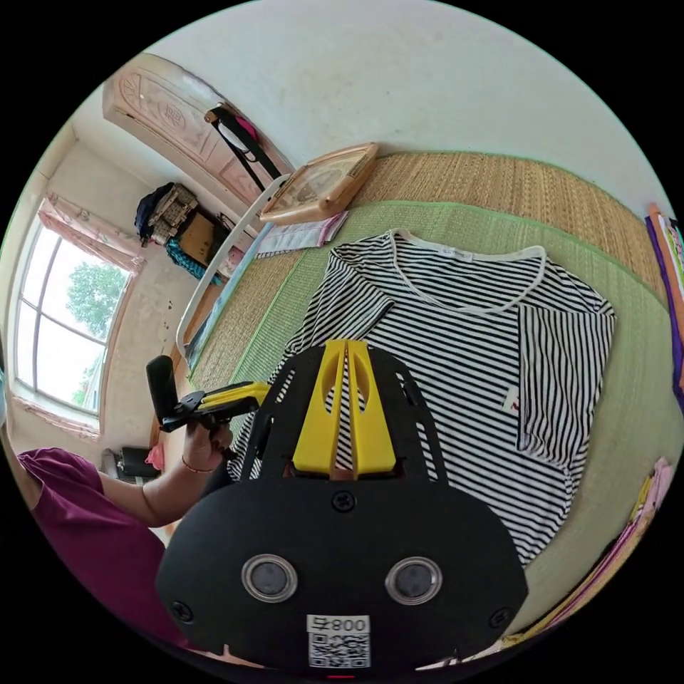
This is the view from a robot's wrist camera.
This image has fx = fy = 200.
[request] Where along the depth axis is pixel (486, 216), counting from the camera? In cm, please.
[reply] 28.8cm
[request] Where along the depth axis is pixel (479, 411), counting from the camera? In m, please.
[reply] 0.230m
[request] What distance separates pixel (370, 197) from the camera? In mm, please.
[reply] 469mm
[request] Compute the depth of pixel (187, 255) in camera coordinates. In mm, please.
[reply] 1654mm
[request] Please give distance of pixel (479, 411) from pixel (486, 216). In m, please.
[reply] 0.367m
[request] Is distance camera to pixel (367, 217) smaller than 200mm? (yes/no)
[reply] No
